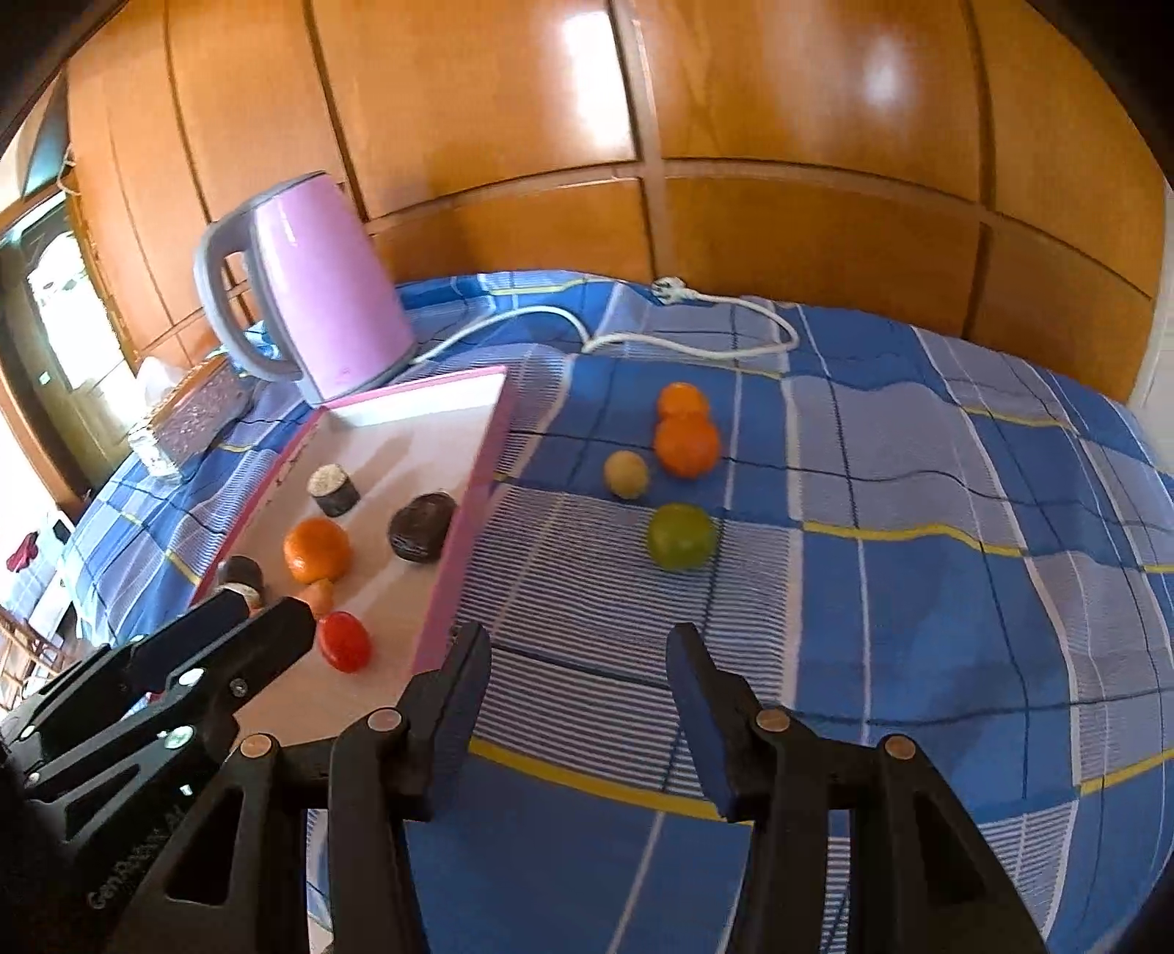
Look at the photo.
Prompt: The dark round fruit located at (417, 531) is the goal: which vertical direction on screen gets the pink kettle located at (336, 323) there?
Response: down

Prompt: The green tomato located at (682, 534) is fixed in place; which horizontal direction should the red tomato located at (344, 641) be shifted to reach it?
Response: right

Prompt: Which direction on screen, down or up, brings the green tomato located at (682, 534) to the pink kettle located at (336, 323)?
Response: up

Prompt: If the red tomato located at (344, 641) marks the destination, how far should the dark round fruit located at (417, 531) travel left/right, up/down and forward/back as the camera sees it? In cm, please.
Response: 2.6 centimeters left, 5.0 centimeters down, 4.0 centimeters back

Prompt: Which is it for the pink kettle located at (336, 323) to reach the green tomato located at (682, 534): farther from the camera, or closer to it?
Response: closer

